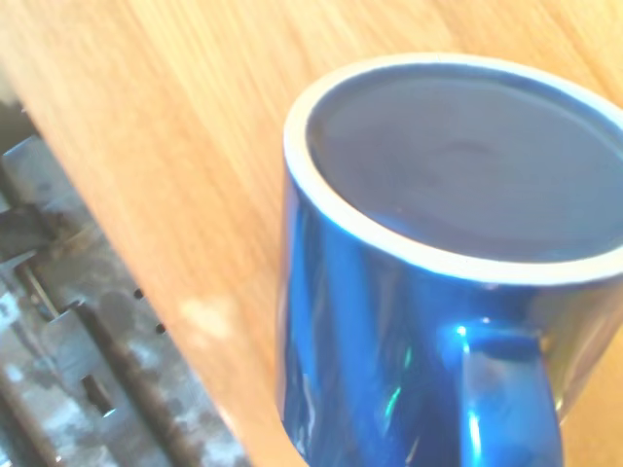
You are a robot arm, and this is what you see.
Input: How much distance separates the camera from point <181, 294>?
Output: Roughly 7.8 in from the viewpoint.
